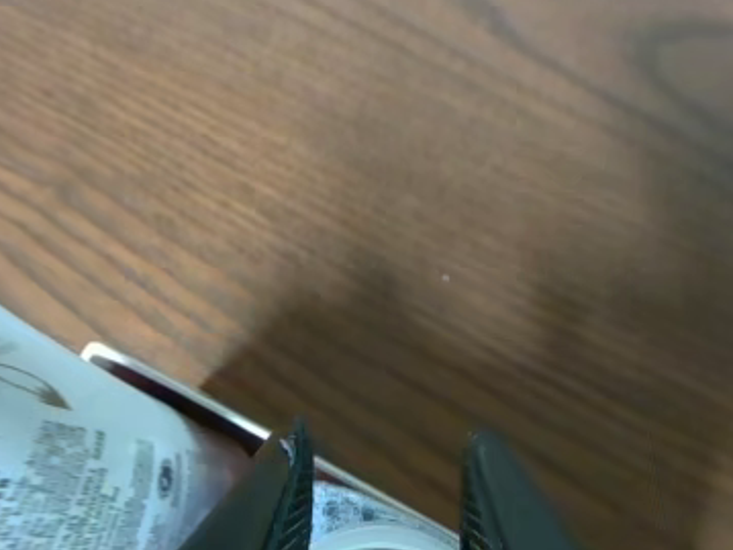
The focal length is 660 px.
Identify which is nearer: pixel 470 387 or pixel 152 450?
pixel 152 450

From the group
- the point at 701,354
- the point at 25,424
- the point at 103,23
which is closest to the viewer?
the point at 25,424

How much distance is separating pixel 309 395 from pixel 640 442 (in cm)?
12.3

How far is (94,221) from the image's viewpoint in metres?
0.279

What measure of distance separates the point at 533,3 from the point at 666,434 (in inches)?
7.75

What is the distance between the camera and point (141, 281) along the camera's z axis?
270mm

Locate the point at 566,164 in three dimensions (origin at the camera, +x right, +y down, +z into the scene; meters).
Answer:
(0.085, -0.047, 0.277)

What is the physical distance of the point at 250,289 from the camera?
10.52 inches

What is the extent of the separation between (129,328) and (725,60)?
0.923 ft

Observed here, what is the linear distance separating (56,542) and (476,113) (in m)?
0.232

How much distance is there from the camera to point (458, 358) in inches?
10.04

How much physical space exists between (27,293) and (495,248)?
0.190 meters

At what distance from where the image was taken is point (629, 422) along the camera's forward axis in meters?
0.245

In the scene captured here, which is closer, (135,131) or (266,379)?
(266,379)

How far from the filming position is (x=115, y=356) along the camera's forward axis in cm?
26.0

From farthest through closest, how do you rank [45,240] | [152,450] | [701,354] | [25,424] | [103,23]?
[103,23], [45,240], [701,354], [152,450], [25,424]

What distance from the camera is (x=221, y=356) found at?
259 millimetres

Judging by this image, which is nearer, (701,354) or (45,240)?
(701,354)

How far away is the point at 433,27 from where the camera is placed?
0.300 meters

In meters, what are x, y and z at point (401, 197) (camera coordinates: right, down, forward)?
(0.015, -0.033, 0.276)

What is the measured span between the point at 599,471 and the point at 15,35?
0.317 metres

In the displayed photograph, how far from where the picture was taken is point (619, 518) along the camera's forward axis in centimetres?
23.6

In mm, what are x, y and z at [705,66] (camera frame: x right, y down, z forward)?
(152, -93, 288)
